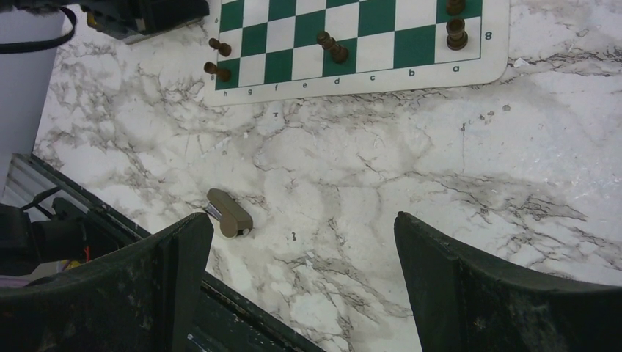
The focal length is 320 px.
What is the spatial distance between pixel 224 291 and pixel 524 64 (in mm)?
380

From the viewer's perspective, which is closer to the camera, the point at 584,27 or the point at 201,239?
the point at 201,239

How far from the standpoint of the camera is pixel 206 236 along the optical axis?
0.466 feet

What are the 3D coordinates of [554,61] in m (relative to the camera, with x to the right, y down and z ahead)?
(0.189, -0.091, 0.246)

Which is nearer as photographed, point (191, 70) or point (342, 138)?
point (342, 138)

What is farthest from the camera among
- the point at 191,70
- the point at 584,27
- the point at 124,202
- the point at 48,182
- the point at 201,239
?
the point at 48,182

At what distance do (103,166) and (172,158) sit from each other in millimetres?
160

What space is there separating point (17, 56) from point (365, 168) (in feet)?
2.284

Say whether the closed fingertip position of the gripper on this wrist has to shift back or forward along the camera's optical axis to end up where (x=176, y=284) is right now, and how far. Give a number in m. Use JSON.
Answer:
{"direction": "back", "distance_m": 0.038}

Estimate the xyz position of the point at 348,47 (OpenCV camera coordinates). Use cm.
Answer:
(3.7, -13.3, 32.3)

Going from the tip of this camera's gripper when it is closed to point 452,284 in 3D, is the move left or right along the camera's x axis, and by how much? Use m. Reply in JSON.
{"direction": "right", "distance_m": 0.044}

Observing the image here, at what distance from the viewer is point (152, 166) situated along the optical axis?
449 millimetres

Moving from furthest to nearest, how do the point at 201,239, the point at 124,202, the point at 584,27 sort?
the point at 124,202 → the point at 584,27 → the point at 201,239

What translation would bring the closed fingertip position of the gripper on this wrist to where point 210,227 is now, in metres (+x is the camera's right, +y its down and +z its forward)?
(-0.043, 0.004, 0.000)

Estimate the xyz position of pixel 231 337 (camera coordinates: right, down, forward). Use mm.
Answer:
(-96, 188, 373)

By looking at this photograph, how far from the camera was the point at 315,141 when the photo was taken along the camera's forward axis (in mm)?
336

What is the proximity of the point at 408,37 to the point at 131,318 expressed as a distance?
30.4 centimetres

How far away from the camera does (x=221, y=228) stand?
13.90 inches

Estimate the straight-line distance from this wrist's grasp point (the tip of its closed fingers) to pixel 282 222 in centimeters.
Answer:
20.5

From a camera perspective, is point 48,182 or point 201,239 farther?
point 48,182

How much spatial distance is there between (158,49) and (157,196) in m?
0.211

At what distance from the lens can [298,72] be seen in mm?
347

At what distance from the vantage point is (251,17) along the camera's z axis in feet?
1.248

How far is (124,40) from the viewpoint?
1.561ft

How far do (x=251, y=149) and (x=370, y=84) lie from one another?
0.507ft

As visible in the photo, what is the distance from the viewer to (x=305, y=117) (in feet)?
1.126

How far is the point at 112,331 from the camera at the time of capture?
7.7 cm
